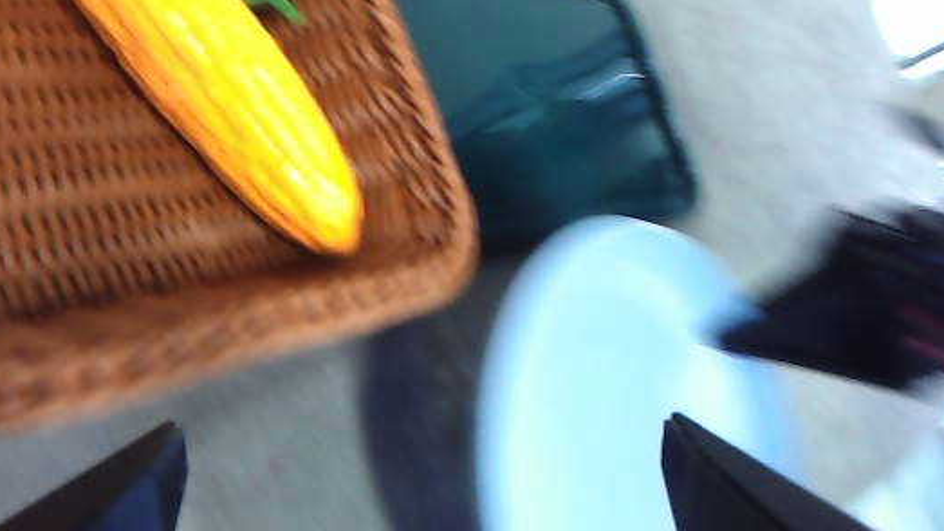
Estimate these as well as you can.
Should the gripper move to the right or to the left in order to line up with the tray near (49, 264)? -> Left.
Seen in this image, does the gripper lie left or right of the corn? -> Right.
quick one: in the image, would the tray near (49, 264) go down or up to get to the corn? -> Up.
